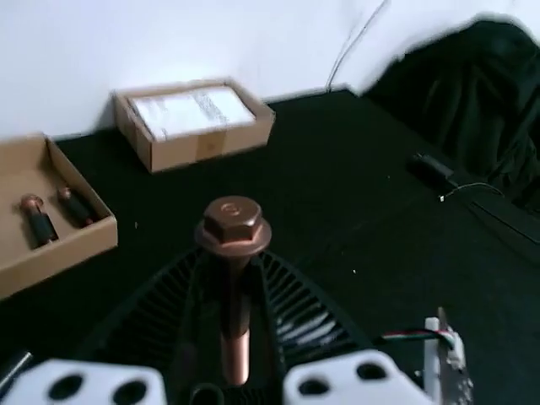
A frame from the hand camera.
the depth move for the cardboard box @ x=175, y=152 to reach the copper bolt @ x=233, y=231, relative to the camera, is closer
Vertical direction in the photo, the cardboard box @ x=175, y=152 to the copper bolt: down.
For it to be horizontally centred in the picture, the cardboard box @ x=175, y=152 would have to travel to the right.
